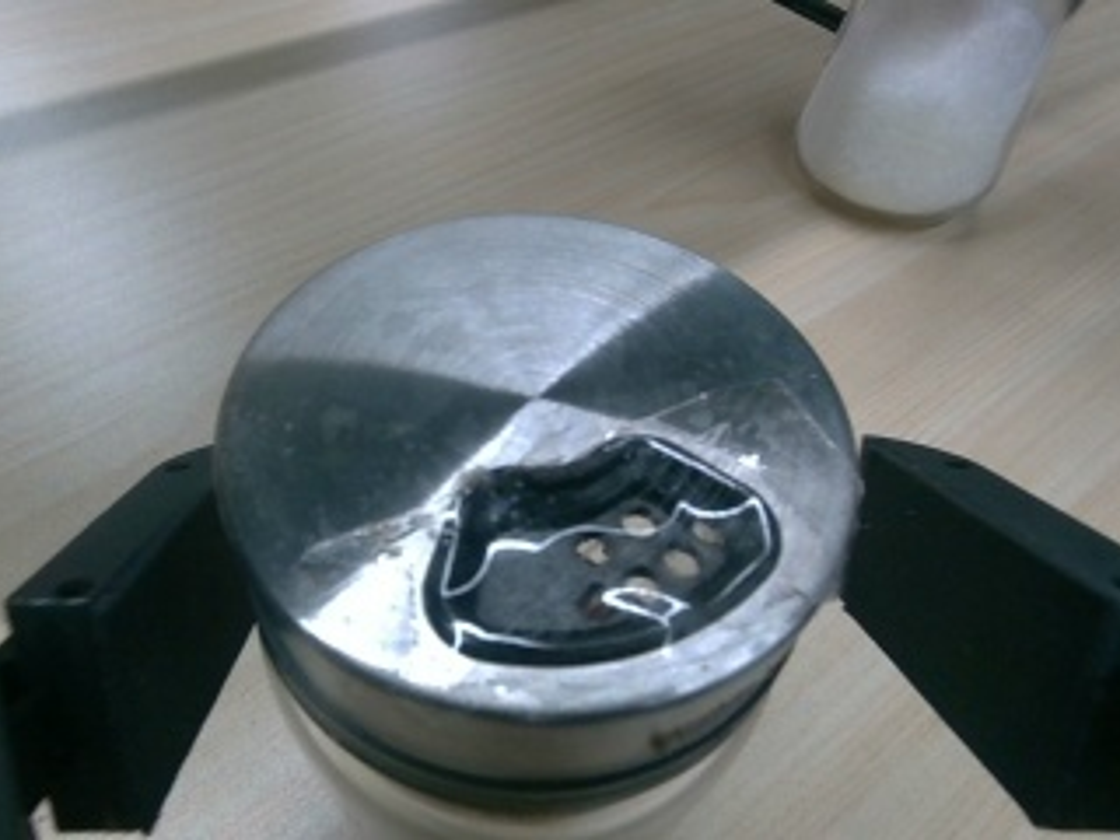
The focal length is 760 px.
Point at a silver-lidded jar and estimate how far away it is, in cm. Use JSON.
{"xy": [537, 488], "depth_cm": 8.8}
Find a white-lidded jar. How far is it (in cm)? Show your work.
Pixel: (925, 89)
Endpoints: (842, 45), (1016, 126)
Size in the image = sqrt((1016 - 842)^2 + (126 - 45)^2) = 192 px
Real size: about 6.5 cm
Distance from the camera = focal length * real size / size in the image = 760 * 6.5 / 192 = 25.7 cm
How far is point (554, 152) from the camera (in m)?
0.33
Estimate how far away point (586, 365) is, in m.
0.10
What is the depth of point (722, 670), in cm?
7.7
